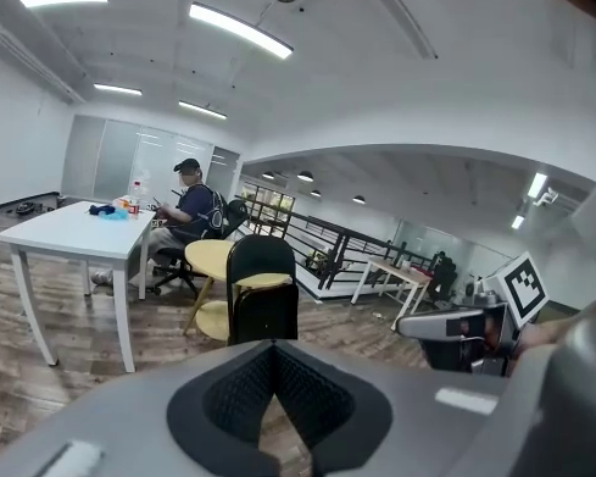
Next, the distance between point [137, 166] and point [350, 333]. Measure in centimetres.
The distance is about 610.7cm.
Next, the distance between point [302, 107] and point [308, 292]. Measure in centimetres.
The distance is about 369.8cm.
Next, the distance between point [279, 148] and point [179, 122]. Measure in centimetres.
The distance is about 309.1cm.
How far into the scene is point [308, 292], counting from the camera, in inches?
Depth: 100.8in.
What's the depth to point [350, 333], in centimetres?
It's about 186.0cm away.
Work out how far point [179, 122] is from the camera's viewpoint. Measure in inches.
161.1in, roughly.
